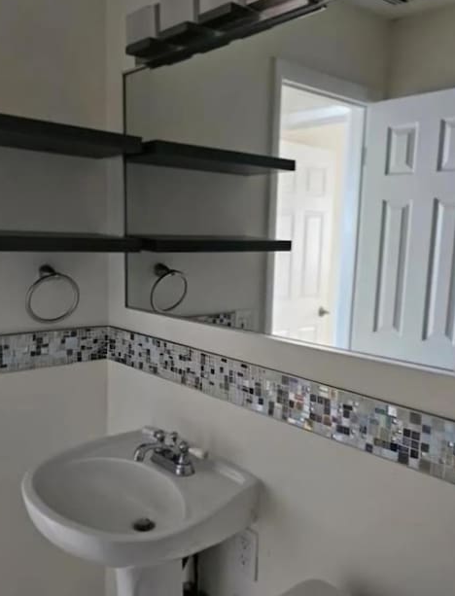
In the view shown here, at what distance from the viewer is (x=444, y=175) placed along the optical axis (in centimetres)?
102

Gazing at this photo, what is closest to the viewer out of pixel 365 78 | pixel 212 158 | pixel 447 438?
pixel 447 438

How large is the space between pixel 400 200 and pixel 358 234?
122mm

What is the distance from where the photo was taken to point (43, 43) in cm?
169

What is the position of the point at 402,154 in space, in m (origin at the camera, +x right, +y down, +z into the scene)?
(0.34, -0.28, 1.11)

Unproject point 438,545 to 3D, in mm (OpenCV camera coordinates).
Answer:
(394, 462, 1024)

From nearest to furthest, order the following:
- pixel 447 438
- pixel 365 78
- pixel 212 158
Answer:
pixel 447 438
pixel 365 78
pixel 212 158

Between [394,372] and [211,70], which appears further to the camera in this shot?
[211,70]

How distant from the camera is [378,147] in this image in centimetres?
116

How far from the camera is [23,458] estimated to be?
1.75m

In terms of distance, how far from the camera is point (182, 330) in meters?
1.59

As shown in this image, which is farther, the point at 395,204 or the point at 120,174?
the point at 120,174

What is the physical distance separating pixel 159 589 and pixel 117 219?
43.9 inches

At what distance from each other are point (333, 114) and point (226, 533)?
3.26 ft

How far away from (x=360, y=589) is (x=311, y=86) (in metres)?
1.13

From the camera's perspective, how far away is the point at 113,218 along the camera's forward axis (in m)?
1.85

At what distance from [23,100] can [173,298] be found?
2.40 feet

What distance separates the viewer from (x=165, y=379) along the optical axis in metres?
1.66

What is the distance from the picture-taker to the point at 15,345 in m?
1.69

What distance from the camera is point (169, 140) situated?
1.68 metres

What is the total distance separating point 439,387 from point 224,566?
85 cm

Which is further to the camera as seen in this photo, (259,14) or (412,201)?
(259,14)

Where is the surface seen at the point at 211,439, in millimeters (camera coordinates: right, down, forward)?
(-44, 392, 1516)
